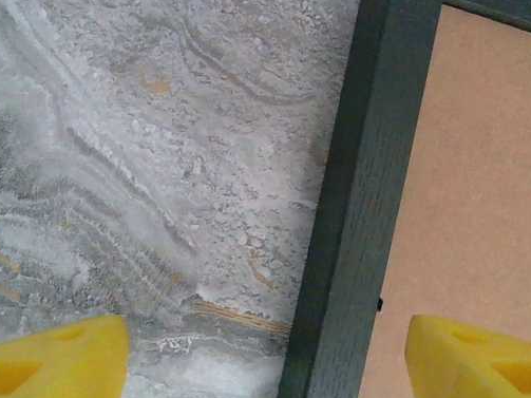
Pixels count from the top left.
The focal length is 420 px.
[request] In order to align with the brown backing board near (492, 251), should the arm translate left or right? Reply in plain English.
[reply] Right for the brown backing board near (492, 251).
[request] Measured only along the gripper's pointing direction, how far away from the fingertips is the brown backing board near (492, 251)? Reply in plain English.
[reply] 0.061 m or so.
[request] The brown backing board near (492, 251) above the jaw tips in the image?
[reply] Yes.
